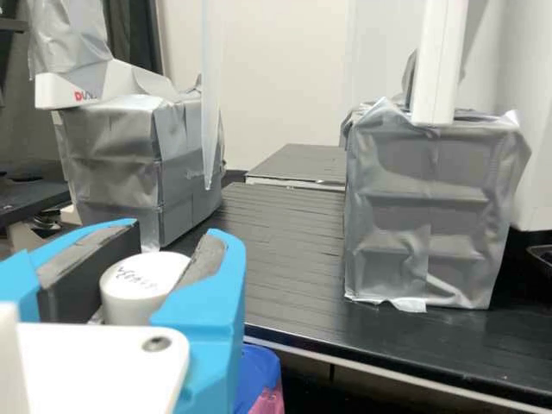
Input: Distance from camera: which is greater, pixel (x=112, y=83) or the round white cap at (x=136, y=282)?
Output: Farther: pixel (x=112, y=83)
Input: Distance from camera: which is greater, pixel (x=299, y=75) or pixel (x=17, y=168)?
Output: Farther: pixel (x=299, y=75)
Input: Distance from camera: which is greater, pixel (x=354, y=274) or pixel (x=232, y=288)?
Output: Farther: pixel (x=354, y=274)
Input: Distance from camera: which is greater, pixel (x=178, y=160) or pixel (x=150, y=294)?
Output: Farther: pixel (x=178, y=160)
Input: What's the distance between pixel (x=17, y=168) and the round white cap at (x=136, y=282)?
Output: About 0.434 metres.
